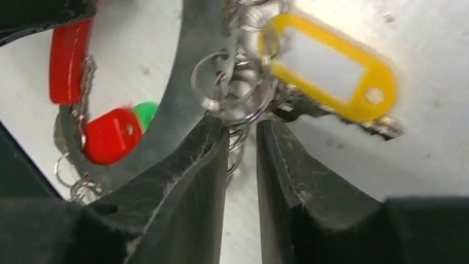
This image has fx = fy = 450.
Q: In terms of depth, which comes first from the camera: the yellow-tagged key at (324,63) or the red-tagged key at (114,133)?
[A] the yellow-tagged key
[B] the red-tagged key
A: A
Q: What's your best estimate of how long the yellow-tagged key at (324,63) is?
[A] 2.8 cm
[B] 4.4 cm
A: B
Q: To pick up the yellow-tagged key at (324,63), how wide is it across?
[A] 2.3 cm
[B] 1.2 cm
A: A
